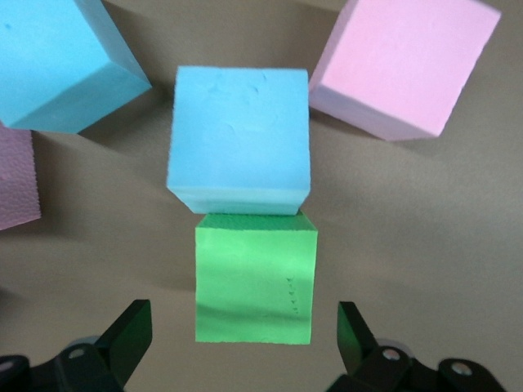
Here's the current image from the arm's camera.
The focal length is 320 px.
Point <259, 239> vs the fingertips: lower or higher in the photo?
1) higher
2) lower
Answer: 1
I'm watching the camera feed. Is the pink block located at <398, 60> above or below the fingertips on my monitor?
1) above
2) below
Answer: 1
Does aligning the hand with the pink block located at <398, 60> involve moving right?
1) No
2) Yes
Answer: 2
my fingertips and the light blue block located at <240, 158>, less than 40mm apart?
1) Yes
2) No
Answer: 2
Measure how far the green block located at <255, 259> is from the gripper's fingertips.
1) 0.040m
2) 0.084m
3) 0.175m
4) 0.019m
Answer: 1
